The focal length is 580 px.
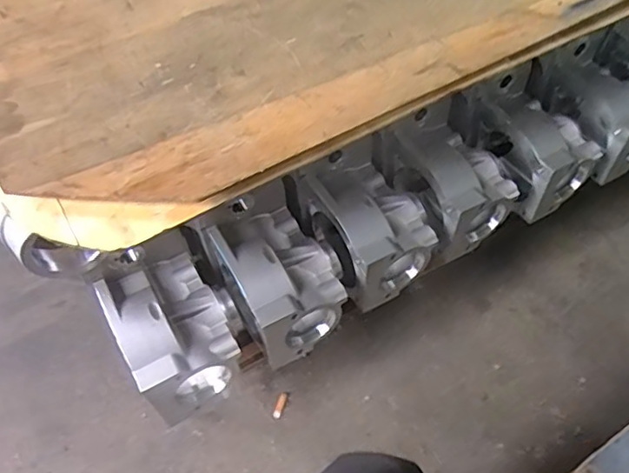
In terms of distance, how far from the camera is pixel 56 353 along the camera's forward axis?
1.045 meters

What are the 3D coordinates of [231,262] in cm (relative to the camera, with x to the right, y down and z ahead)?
(-10.8, 3.3, 75.6)

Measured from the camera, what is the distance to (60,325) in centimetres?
106.8

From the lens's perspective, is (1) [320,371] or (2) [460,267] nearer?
(1) [320,371]

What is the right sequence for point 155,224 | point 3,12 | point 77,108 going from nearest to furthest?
point 155,224, point 77,108, point 3,12

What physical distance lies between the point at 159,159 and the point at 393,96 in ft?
0.877

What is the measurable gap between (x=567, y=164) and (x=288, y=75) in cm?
44.7

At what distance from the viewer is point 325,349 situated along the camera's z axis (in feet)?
3.380

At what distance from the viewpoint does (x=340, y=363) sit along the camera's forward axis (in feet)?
3.312

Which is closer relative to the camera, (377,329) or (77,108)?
(77,108)

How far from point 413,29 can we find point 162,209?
390 mm

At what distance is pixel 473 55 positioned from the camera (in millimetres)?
688

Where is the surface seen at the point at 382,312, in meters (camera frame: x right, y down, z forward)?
(0.125, 0.140, 1.067)

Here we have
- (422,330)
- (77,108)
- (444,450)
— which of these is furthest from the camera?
(422,330)

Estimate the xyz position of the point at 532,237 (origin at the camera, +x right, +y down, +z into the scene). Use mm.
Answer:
(428, 3, 1136)

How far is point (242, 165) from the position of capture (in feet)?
1.998

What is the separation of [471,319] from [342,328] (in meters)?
0.232

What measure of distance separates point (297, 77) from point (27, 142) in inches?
12.31

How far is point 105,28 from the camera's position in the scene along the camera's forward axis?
29.72 inches

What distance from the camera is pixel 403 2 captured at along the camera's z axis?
77.0 cm

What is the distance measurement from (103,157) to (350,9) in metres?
0.377

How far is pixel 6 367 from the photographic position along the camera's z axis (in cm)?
103.3

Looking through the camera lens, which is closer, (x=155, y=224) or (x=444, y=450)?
(x=155, y=224)
